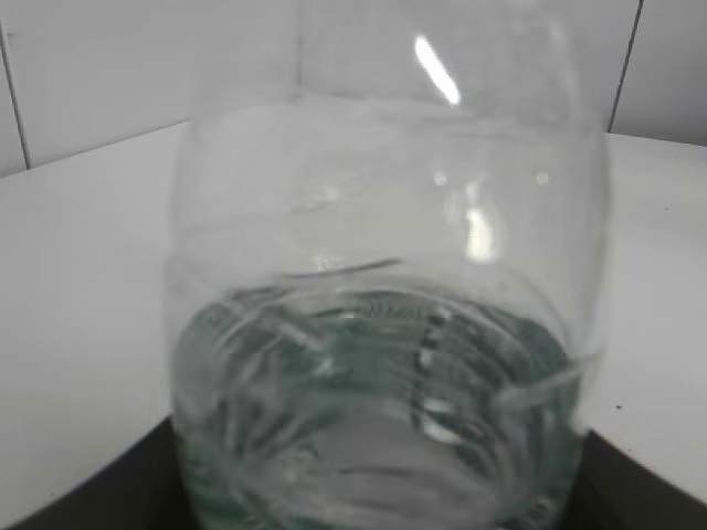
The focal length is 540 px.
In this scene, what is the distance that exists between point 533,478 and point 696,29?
2.155 feet

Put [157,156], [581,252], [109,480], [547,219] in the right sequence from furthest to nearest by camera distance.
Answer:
[157,156] > [547,219] > [581,252] > [109,480]

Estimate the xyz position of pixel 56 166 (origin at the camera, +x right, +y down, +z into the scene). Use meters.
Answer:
(-0.225, -0.061, 0.416)

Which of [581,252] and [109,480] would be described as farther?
[581,252]

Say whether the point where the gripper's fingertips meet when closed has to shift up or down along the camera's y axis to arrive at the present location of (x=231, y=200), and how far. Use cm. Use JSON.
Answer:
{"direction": "up", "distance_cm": 6.7}

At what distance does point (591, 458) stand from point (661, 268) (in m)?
0.281

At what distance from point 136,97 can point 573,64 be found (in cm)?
48.3

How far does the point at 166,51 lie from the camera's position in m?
0.515

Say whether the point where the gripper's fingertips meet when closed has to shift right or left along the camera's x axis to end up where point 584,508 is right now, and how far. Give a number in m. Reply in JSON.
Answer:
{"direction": "right", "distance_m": 0.028}

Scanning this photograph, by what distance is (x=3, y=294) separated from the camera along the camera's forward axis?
261 mm

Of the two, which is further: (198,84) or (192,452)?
(198,84)

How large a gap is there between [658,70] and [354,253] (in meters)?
0.492

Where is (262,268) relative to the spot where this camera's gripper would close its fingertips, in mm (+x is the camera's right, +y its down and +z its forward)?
(-53, -23, 176)

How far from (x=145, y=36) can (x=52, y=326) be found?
0.336 metres

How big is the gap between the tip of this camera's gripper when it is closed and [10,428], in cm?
14.1

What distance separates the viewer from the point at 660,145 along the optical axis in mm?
570

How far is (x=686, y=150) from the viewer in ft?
1.831

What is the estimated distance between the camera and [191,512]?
8.5 centimetres

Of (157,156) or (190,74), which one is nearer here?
(157,156)

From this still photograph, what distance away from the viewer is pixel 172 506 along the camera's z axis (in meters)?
0.077

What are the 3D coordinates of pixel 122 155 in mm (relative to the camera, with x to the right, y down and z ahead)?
(-190, -75, 449)

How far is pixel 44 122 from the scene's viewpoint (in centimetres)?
41.8

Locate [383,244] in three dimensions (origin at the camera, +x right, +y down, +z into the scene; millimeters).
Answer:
(19, -1, 341)

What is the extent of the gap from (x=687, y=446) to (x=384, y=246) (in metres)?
0.187

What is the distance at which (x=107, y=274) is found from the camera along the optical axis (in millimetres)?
283

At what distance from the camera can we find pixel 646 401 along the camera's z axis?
0.716 ft

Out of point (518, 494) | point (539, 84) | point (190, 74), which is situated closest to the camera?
point (518, 494)
